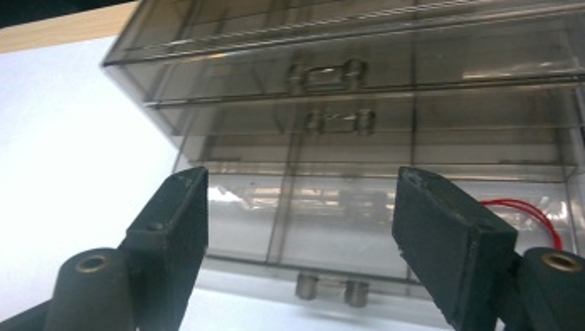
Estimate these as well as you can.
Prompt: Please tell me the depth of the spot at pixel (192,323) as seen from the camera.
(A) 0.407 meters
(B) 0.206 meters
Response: (B)

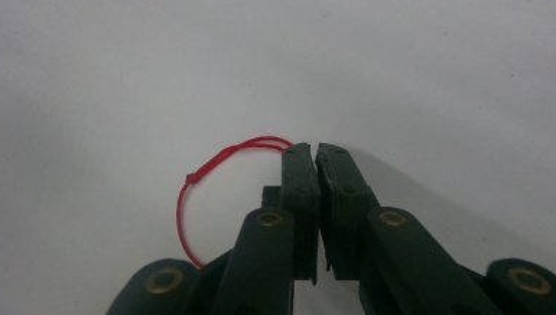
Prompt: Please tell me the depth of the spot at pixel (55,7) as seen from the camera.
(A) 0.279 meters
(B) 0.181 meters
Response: (B)

